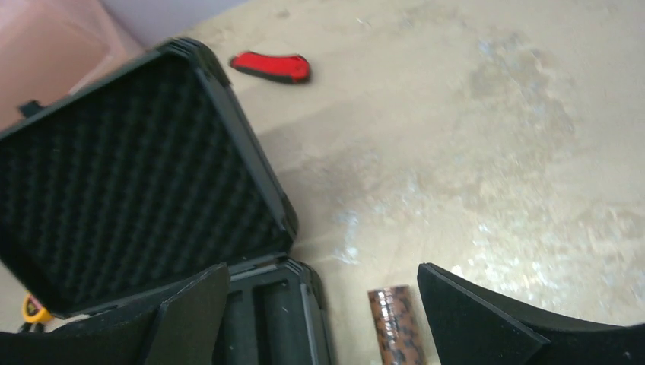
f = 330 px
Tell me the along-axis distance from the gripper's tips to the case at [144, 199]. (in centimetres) 16.2 centimeters
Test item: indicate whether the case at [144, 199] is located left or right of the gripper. Left
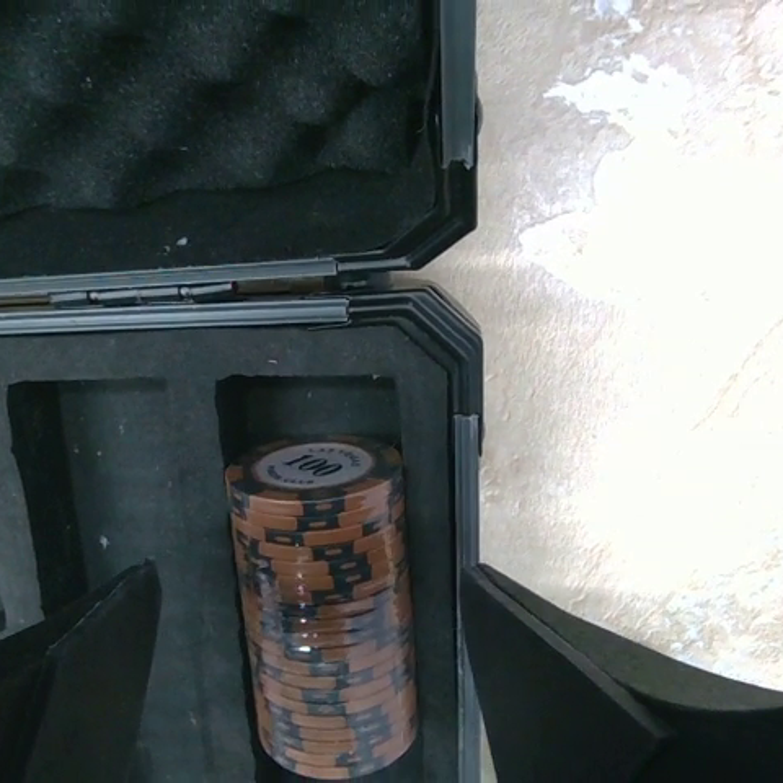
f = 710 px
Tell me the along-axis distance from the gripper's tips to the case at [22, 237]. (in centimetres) 5.8 centimeters
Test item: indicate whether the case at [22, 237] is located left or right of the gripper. Left
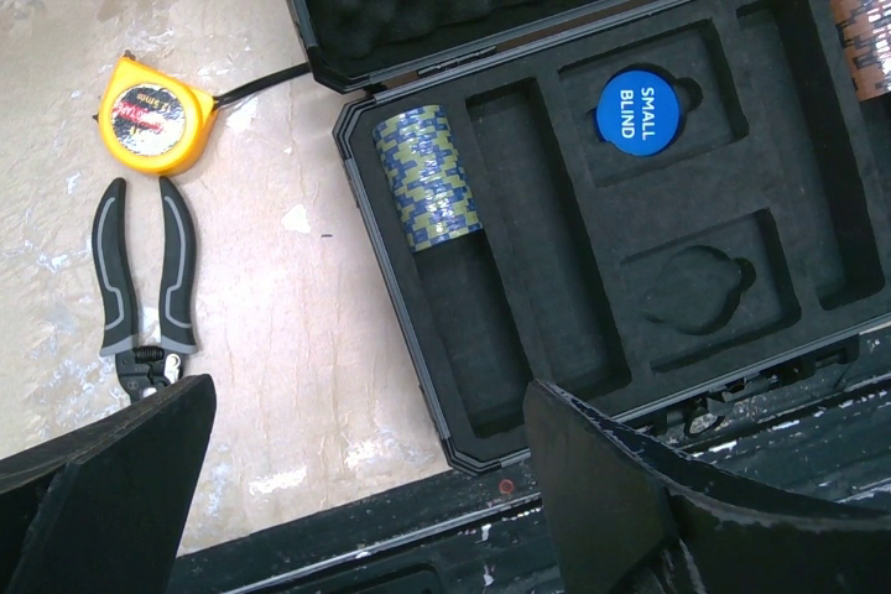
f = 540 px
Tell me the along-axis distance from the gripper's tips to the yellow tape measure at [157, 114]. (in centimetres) 19.5 centimeters
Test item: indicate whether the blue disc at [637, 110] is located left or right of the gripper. Right
